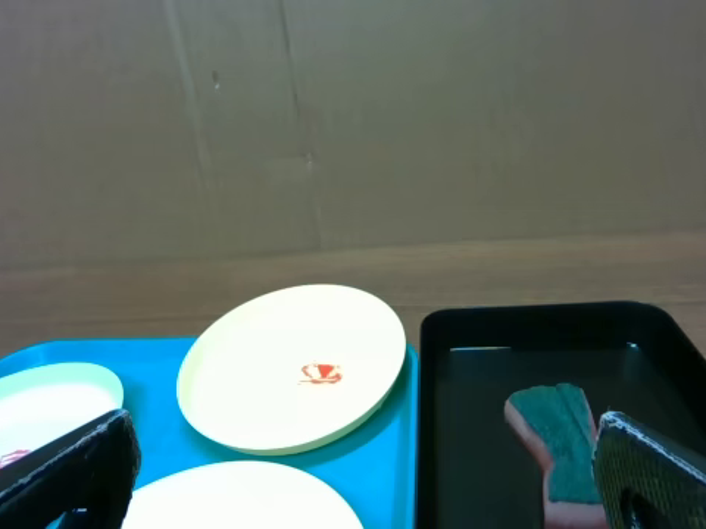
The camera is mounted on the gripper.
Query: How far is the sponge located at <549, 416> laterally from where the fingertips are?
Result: Roughly 11.5 centimetres to the right for the sponge located at <549, 416>.
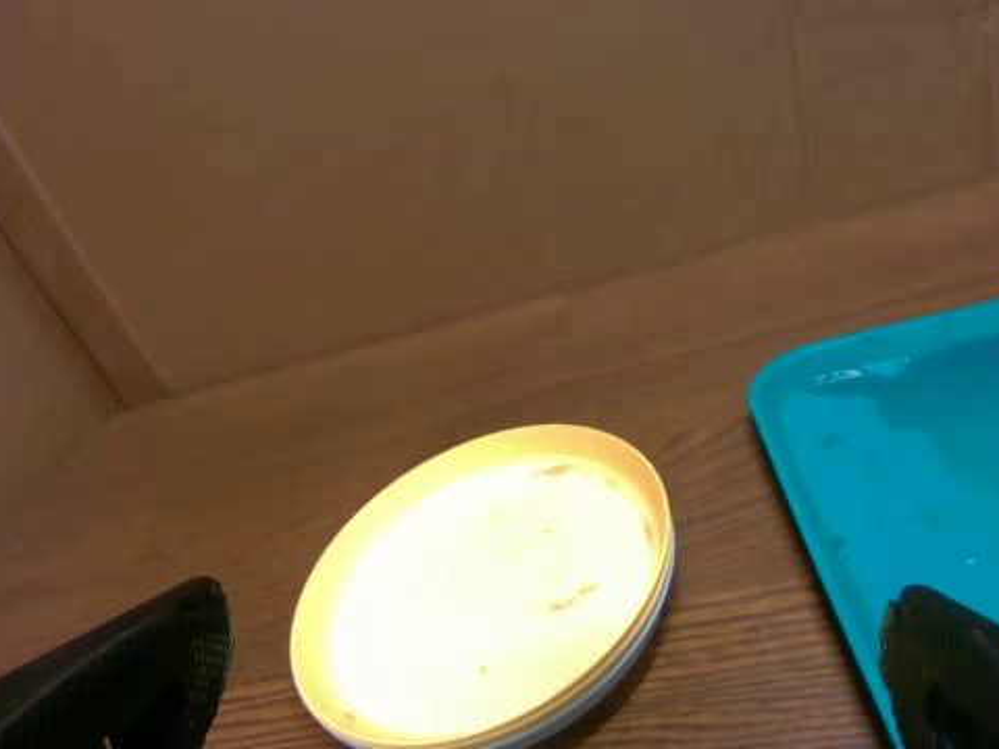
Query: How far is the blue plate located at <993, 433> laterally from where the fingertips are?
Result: Roughly 20.8 centimetres to the right for the blue plate located at <993, 433>.
